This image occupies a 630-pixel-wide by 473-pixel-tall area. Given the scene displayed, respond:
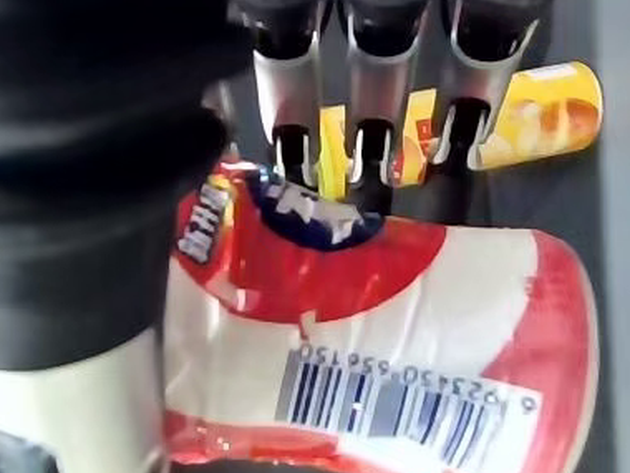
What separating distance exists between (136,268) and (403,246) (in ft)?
0.188

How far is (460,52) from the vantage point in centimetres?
12.1

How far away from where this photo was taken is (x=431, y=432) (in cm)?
9.7

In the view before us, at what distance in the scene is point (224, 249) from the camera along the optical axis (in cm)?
9.8

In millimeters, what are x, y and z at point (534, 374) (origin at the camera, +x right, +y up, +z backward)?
(42, -26, -97)

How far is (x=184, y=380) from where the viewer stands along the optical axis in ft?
0.309

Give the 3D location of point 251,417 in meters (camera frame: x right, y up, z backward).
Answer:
(-0.012, -0.035, -0.095)

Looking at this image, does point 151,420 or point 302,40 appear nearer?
point 151,420

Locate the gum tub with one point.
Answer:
[431, 312]

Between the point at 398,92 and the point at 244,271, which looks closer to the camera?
the point at 244,271

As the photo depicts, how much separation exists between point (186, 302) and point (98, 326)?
0.106 feet

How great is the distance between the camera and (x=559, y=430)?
97 mm

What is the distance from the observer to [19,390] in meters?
0.064

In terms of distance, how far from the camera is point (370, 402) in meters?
0.097

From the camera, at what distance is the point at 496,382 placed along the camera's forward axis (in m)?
0.097

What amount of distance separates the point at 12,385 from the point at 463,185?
13.4 centimetres

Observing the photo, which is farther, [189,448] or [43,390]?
[189,448]
